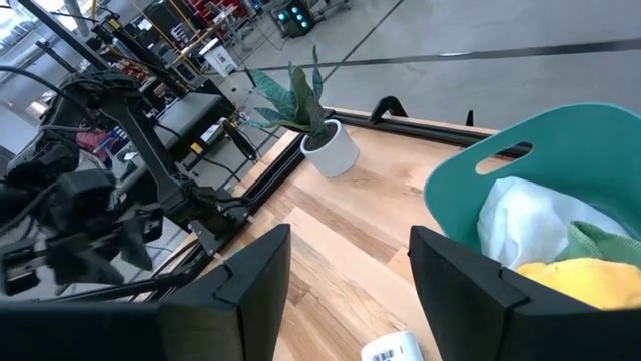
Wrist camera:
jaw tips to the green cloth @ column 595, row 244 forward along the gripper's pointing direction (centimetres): 13
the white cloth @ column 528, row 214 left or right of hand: right
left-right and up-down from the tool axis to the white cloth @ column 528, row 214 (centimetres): right by 19 and down by 8
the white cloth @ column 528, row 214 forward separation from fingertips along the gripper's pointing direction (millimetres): 185
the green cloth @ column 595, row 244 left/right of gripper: right
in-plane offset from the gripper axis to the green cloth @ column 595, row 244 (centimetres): right by 21 and down by 8
